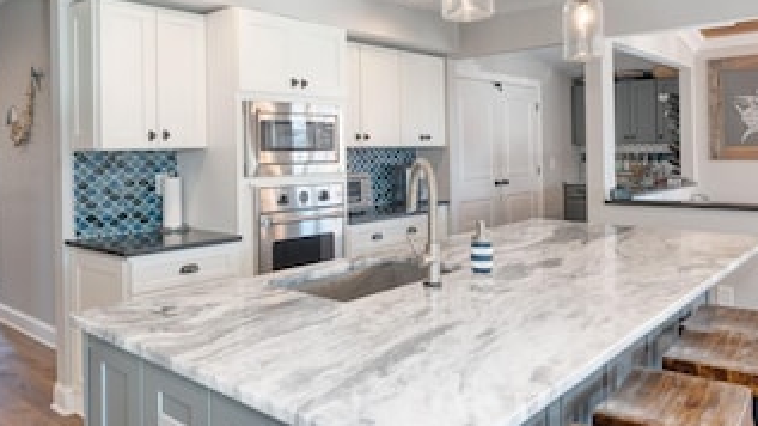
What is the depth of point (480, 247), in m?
2.279
